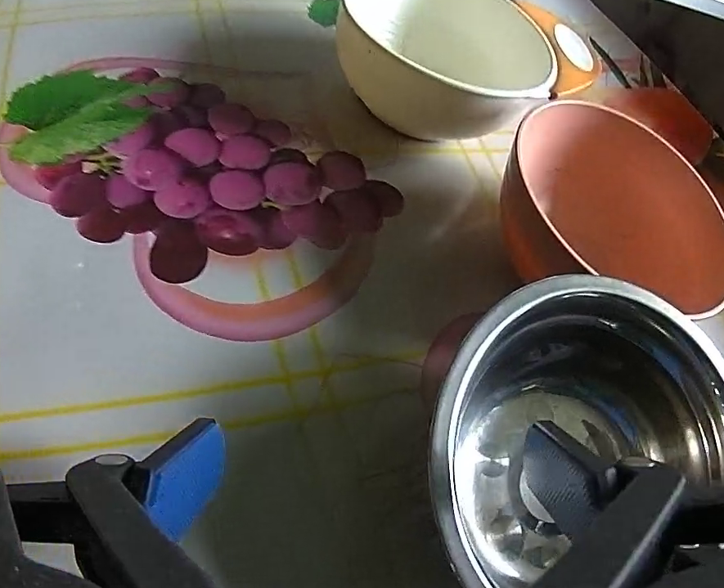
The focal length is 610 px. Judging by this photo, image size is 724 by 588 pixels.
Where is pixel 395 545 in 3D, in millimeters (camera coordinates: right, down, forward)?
(11, 85, 194)

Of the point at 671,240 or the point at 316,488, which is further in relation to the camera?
the point at 671,240

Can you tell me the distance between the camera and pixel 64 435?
0.595 feet

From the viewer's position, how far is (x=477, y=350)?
17.7cm

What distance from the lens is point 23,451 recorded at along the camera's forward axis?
17.4 cm

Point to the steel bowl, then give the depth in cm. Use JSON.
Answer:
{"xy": [586, 419], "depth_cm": 20.8}

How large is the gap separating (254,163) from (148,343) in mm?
98

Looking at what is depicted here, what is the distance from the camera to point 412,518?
0.201 metres

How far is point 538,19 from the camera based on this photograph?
30.1cm

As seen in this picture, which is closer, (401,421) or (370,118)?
(401,421)

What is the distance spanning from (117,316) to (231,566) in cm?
9.6

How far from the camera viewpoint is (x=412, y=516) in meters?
0.201

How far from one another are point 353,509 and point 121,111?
20.0 cm

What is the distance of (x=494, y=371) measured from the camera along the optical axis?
19.3 centimetres

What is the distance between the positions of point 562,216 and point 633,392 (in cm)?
10.5

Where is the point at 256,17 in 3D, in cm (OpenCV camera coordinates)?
(-6.1, -15.8, 32.0)

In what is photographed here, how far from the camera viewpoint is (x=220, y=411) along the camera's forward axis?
20.2cm

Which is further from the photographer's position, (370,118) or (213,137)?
(370,118)
